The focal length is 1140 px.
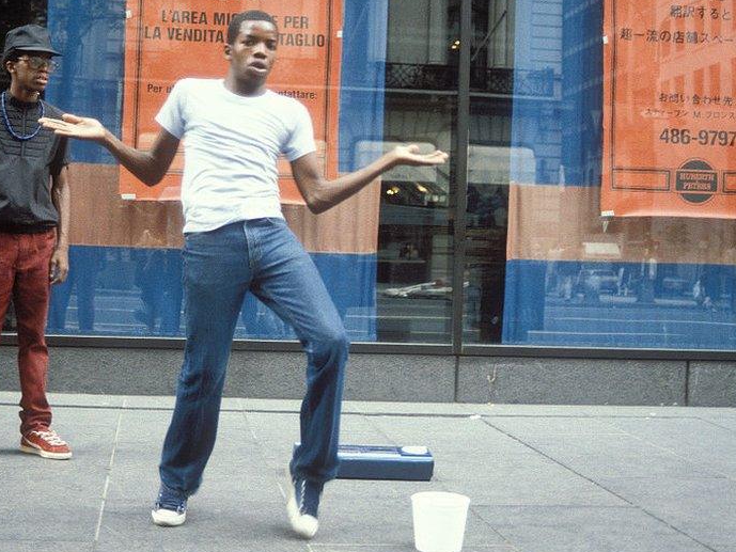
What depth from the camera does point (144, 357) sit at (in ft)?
25.8

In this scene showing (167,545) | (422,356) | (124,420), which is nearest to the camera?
(167,545)

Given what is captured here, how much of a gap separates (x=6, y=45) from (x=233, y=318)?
2.12 meters

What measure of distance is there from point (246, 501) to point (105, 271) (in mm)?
3478

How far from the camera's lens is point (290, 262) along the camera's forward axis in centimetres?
434

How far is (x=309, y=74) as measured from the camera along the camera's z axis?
8142 mm

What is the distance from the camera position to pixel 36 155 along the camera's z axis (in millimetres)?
5576

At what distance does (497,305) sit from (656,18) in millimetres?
2388

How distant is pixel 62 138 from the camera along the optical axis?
18.5 feet

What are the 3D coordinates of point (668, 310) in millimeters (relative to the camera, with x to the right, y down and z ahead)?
(2198, 251, 8500)

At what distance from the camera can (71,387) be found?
7.80 m

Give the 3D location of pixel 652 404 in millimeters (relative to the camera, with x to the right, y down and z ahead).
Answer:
(2048, 926, 8357)

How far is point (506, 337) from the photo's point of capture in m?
8.33

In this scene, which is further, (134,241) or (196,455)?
(134,241)

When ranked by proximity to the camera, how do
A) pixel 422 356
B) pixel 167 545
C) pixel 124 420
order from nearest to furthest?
pixel 167 545
pixel 124 420
pixel 422 356

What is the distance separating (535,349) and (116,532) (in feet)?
14.9

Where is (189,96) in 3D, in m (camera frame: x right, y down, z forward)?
(-0.70, -0.70, 4.46)

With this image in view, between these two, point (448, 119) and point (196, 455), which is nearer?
point (196, 455)

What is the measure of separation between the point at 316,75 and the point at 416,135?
0.84 meters

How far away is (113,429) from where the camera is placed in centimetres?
657

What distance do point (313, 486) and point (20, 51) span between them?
268 cm

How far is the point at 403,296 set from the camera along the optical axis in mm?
8235

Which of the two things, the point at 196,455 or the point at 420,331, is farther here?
the point at 420,331
